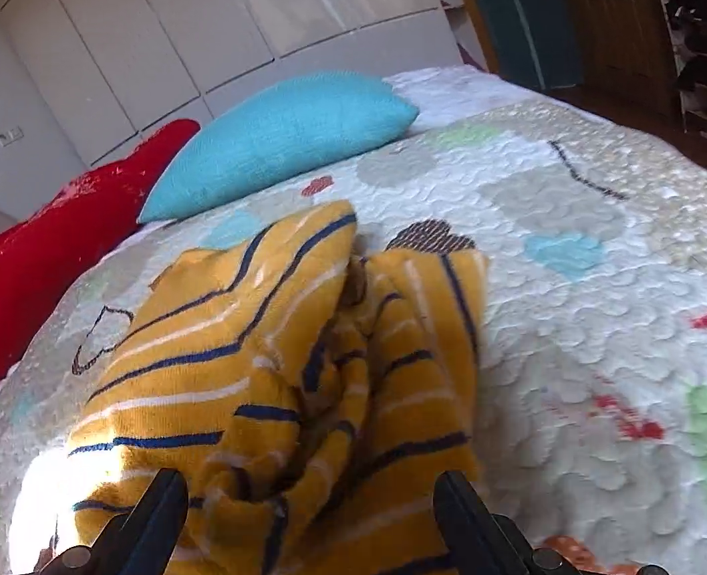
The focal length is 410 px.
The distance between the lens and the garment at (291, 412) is 5.7 in.
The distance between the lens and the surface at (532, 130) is 15.6 in.
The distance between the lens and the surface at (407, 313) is 7.4 in.
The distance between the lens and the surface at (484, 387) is 7.4 in.
